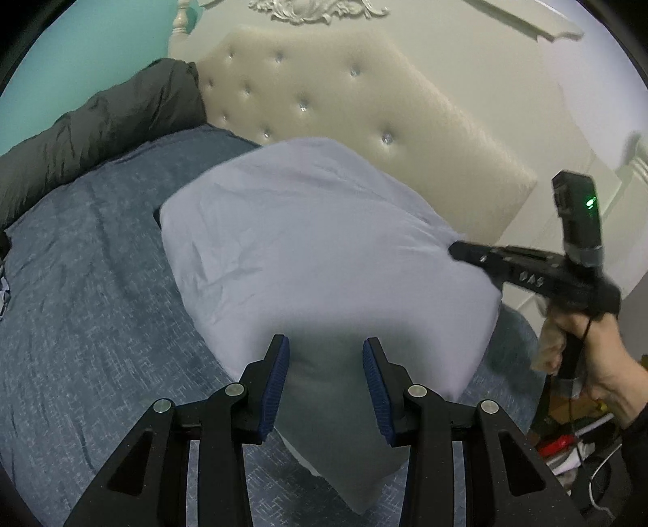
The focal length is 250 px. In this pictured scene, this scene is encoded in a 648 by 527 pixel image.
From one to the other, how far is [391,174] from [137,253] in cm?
45.6

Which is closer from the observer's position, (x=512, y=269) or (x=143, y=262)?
(x=512, y=269)

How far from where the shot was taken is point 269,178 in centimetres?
24.5

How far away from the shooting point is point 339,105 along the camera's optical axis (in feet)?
1.266

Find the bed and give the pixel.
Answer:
[81, 292]

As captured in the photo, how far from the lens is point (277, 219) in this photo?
0.209m

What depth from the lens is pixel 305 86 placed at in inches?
15.55

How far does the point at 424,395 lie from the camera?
0.074 meters

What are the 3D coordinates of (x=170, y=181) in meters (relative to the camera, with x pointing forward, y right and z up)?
(0.448, -0.339, 0.212)

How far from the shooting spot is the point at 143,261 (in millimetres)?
319

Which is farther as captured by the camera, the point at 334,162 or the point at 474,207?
the point at 474,207

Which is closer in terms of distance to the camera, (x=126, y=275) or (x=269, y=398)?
(x=269, y=398)

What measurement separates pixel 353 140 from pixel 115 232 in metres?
0.480

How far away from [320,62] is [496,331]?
56.4 cm

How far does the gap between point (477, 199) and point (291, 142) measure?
0.296 metres

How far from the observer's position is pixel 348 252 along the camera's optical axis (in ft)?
0.617

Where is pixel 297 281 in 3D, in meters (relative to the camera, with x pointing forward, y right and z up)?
(0.171, -0.018, -0.003)

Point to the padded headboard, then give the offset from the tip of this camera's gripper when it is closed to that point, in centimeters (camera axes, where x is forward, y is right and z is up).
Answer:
(364,106), offset (22.9, 7.1, 33.4)

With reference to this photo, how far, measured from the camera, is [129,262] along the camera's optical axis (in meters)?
0.312
